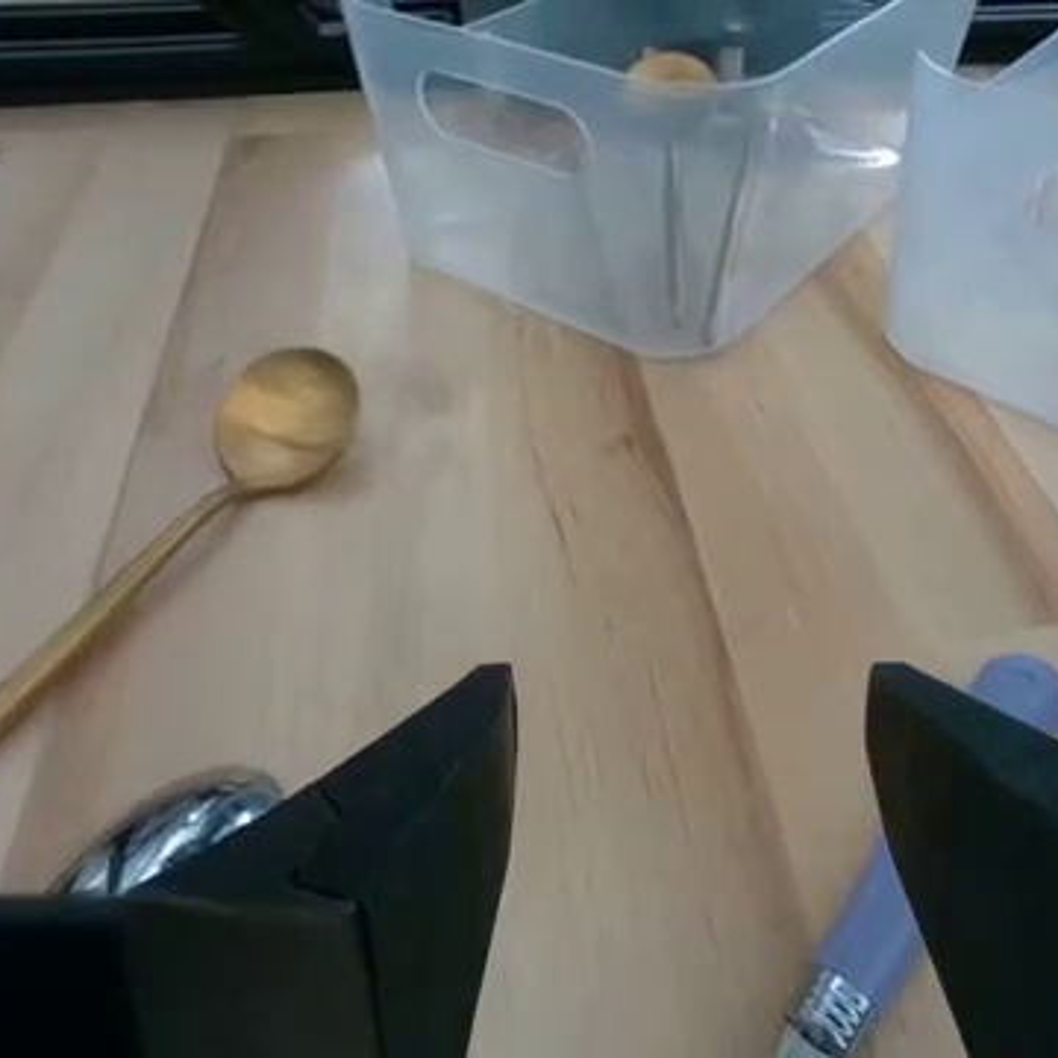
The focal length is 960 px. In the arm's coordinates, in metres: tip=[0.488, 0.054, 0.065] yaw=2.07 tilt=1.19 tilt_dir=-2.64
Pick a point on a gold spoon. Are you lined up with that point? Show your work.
Gold spoon: pixel (286, 415)
Spot straight below the gripper: (675, 967)
Error right in the picture ≈ -0.091 m
Error up in the picture ≈ 0.123 m
Picture right, in the arm's axes = (cos(yaw), sin(yaw)) = (cos(2.07), sin(2.07)) = (-0.479, 0.878)
Picture up, in the arm's axes = (-sin(yaw), cos(yaw)) = (-0.878, -0.479)
Move = error right × picture right + error up × picture up = -0.091 × (-0.479, 0.878) + 0.123 × (-0.878, -0.479) = (-0.064, -0.139) m
Goal = tip + move = (0.488, 0.054) + (-0.064, -0.139) = (0.424, -0.085) m
Distance to move = √((-0.064)² + (-0.139)²) = 0.153 m
Lined up (within 0.02 m)? 0.153 ≥ 0.02, so no
